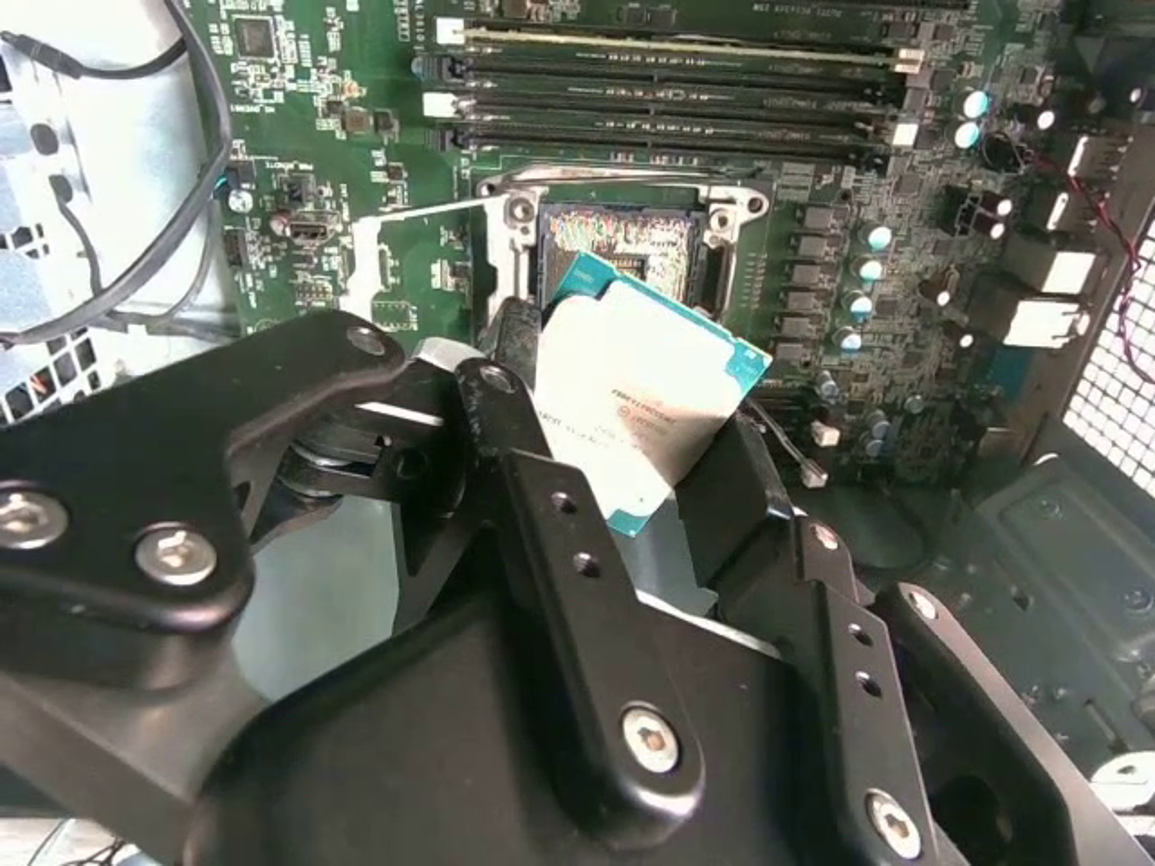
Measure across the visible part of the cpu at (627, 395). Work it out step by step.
True span: about 4.1 cm
Endpoints: (541, 333), (703, 450)
Apparent span = sqrt((703 - 541)^2 + (450 - 333)^2) = 200 px
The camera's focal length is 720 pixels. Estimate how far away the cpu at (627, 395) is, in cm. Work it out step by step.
Depth = focal length * true span / apparent span = 720 * 4.1 / 200 = 14.8 cm
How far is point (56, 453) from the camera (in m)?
0.066
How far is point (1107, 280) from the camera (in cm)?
23.9
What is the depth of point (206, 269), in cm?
27.9
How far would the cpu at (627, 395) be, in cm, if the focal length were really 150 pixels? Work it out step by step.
Depth = focal length * true span / apparent span = 150 * 4.1 / 200 = 3.1 cm
